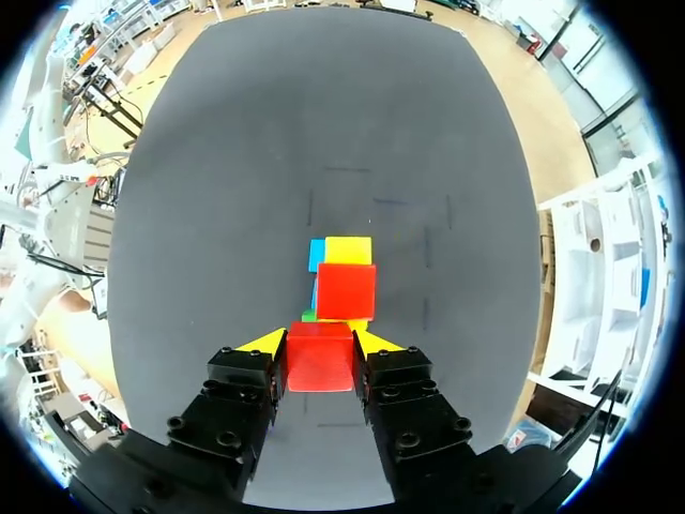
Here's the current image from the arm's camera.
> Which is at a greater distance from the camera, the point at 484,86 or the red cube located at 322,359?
The point at 484,86
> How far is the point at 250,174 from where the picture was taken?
Around 24.6 cm
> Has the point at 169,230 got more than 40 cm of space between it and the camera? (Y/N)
N
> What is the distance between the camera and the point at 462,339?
Around 21.8 cm
